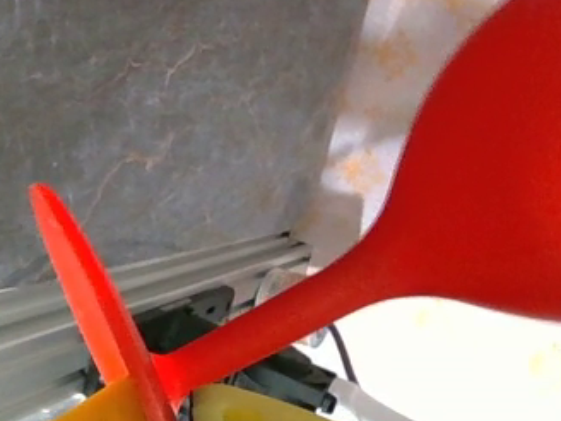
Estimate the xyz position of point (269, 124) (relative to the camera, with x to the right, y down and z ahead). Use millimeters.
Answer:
(-11, -80, 625)

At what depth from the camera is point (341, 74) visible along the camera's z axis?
2.486 ft

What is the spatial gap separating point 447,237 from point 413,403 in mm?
782

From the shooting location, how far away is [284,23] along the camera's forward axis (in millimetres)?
588

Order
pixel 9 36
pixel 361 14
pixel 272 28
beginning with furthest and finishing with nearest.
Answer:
pixel 361 14 → pixel 272 28 → pixel 9 36

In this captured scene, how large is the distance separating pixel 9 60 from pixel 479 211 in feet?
0.933

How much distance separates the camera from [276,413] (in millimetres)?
81

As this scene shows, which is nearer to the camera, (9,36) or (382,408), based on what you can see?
(9,36)

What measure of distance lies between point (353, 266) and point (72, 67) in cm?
29.8

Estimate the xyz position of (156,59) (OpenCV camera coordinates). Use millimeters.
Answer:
(-82, -100, 432)

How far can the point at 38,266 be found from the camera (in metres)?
0.392

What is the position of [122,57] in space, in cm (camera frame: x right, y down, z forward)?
(-9.7, -9.4, 40.0)

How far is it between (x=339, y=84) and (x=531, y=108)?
68.2cm

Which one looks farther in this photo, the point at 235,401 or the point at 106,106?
the point at 106,106

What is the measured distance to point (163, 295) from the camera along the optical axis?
552 millimetres

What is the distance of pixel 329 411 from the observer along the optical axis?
0.481 m

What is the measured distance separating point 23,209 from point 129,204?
10.3 cm

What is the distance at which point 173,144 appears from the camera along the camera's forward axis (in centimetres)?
48.5

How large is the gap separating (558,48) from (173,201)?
0.438 meters

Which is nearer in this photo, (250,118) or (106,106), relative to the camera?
(106,106)

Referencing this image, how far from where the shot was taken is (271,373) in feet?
1.587

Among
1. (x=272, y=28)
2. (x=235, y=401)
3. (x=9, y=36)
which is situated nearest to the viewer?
(x=235, y=401)

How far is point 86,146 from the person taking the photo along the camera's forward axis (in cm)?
39.6
